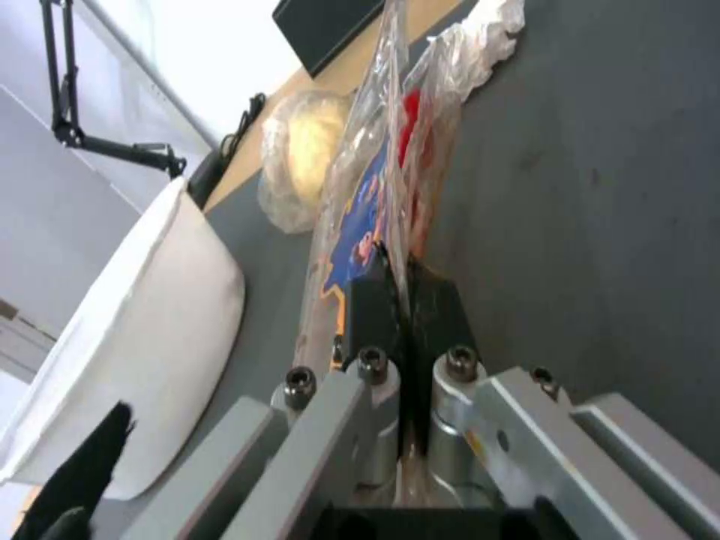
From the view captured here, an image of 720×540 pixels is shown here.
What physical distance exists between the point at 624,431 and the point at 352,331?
0.202 ft

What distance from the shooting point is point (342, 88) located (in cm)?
46.6

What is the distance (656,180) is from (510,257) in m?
0.059

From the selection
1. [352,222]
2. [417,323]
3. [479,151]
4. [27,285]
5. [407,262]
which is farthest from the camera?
[27,285]

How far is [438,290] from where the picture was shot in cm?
11.7

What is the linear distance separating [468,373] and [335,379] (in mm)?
33

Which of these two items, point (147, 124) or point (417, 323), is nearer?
point (417, 323)

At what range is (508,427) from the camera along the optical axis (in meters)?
0.074

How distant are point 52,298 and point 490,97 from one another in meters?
1.142

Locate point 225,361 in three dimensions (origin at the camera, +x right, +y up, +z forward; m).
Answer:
(-0.112, -0.056, 0.300)

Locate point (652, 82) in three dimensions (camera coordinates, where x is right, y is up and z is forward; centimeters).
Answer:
(13.1, 6.4, 16.3)

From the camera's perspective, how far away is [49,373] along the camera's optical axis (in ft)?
1.176

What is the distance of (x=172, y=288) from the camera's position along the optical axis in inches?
10.44

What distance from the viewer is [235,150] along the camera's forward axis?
768mm

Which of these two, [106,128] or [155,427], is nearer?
[155,427]

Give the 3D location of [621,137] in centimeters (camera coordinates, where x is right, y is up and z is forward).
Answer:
(11.5, 4.4, 16.0)

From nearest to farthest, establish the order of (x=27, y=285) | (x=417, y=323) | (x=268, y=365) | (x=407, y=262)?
(x=417, y=323)
(x=407, y=262)
(x=268, y=365)
(x=27, y=285)

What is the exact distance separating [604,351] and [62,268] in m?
1.229

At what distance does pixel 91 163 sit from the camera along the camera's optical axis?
1.081 meters

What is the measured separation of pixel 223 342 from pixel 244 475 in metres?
0.246

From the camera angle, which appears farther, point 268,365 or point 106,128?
point 106,128

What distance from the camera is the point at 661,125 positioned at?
0.494ft

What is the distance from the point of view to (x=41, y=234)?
95.3cm
